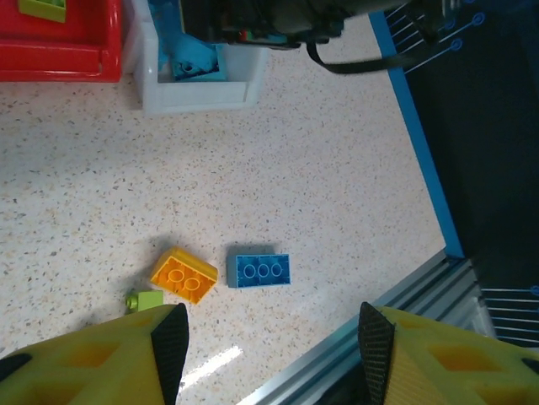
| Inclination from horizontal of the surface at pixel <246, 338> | 0° |
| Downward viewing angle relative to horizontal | 54° |
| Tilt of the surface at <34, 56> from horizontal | 51° |
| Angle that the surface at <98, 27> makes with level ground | 87° |
